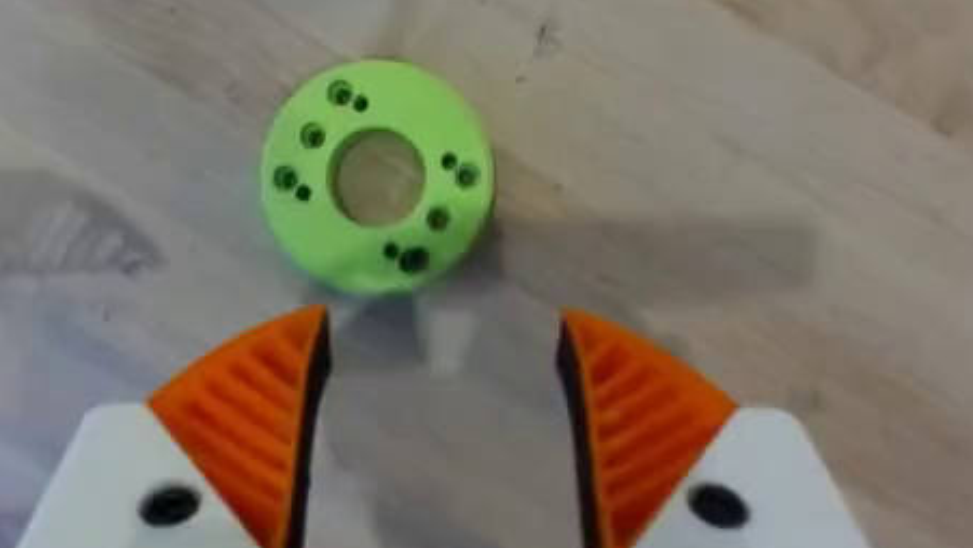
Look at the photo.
How wide do my fingers need to spread to hold the lime-green disc in inches? Roughly is fine.

3 inches

How much distance separates the camera from the lime-green disc in inches? Roughly is fine.

12 inches

